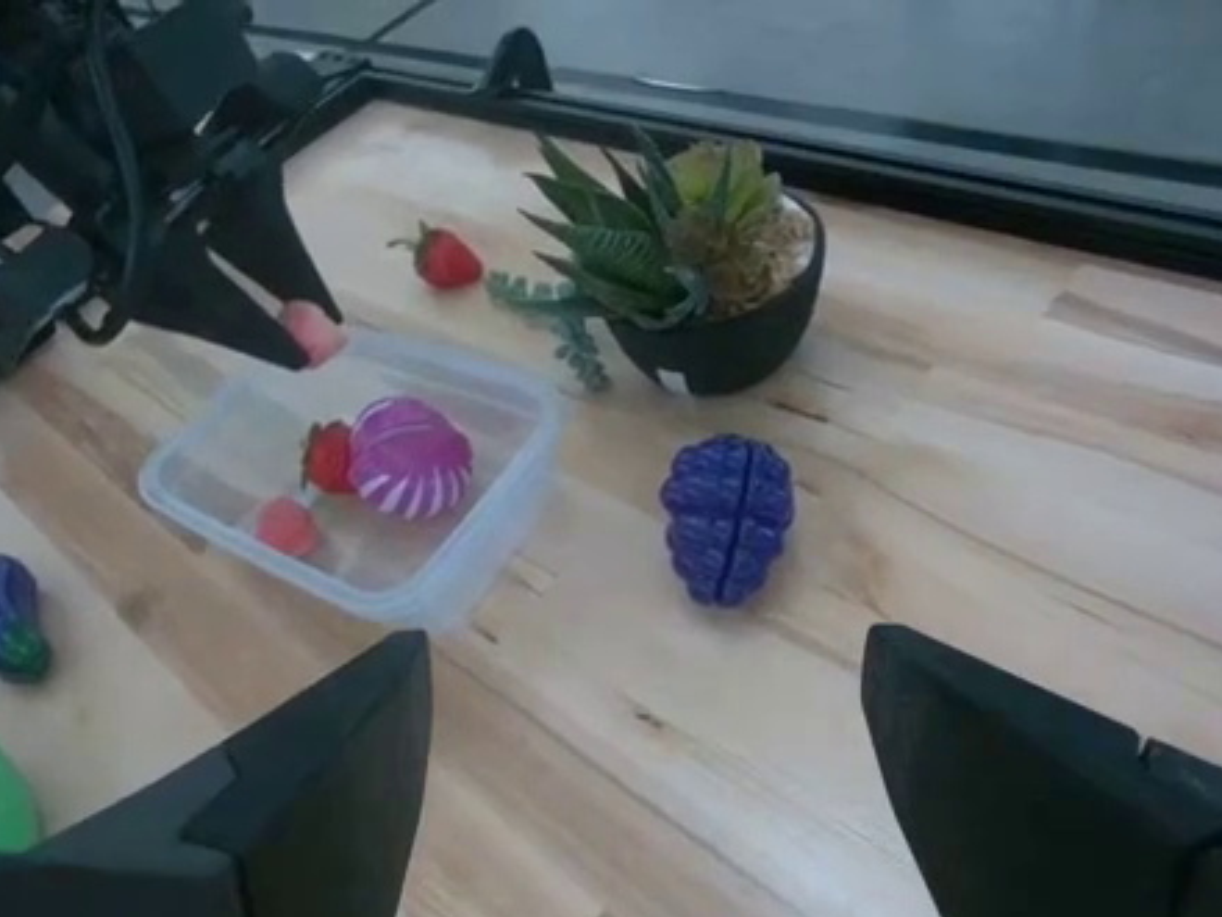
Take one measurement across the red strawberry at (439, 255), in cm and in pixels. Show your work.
Actual size ≈ 3.8 cm
Endpoints: (420, 236), (469, 285)
Apparent size = sqrt((469 - 420)^2 + (285 - 236)^2) = 69 px
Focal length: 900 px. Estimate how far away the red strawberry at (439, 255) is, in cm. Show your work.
Distance from the camera = focal length * actual size / apparent size = 900 * 3.8 / 69 = 49.6 cm
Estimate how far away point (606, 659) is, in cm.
34.0
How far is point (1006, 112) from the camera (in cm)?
180.9
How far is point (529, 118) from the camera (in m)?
0.623
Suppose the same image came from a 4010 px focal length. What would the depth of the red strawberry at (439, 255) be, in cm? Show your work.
Distance from the camera = focal length * actual size / apparent size = 4010 * 3.8 / 69 = 220.8 cm
